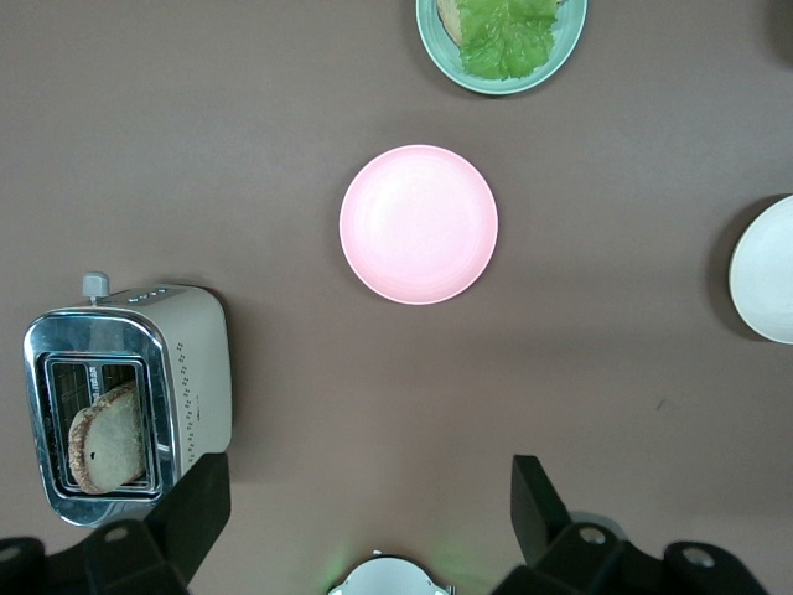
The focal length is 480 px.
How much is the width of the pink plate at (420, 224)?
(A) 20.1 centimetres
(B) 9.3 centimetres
A
